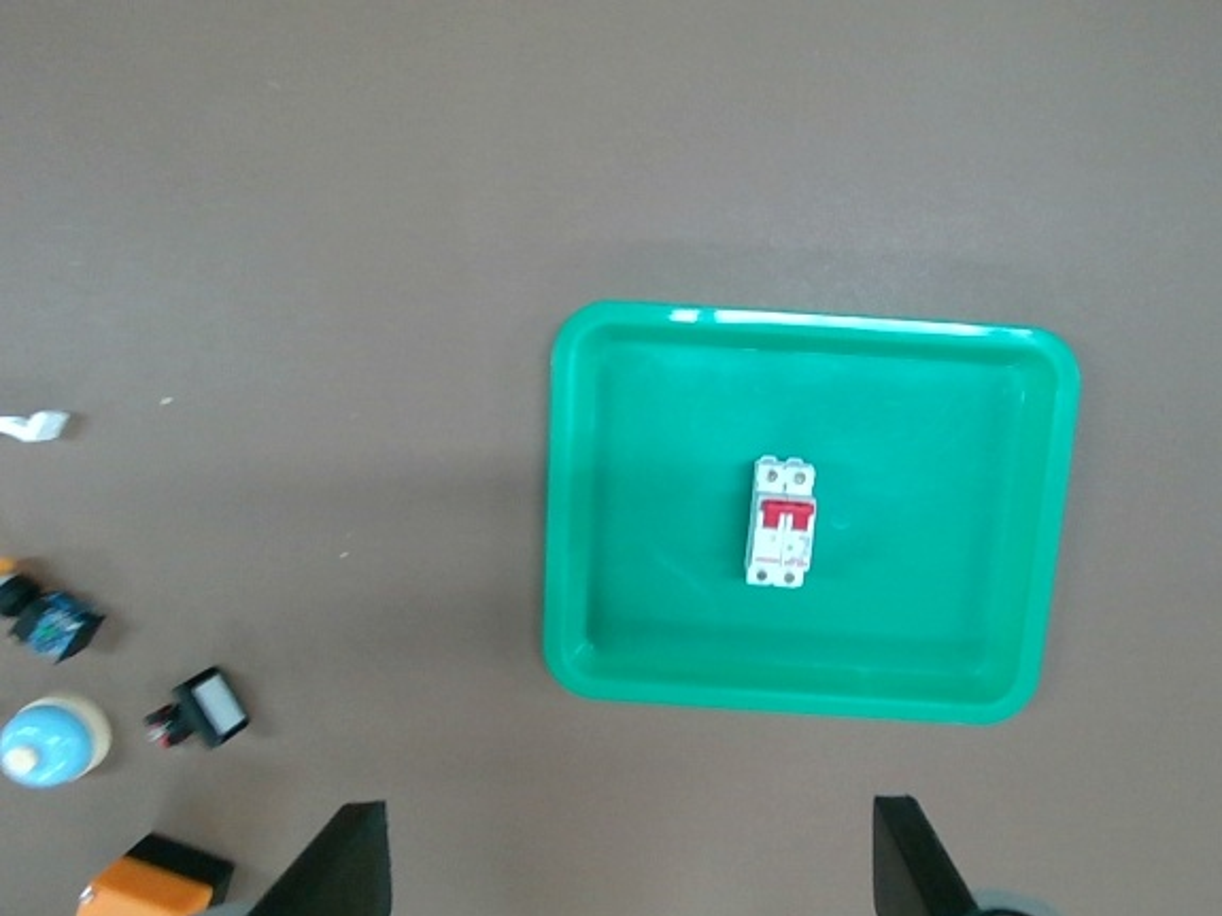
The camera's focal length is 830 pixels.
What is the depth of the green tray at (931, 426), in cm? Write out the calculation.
Physical size ≈ 33.3 cm
Edge pixels: (548, 496), (1059, 529)
Size in pixels = √((1059 - 548)² + (529 - 496)²) = 512 px
Distance = focal length × physical size / size in pixels = 830 × 33.3 / 512 = 54.0 cm
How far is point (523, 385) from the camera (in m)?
0.548
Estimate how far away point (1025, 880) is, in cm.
59.7
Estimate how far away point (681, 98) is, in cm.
51.3
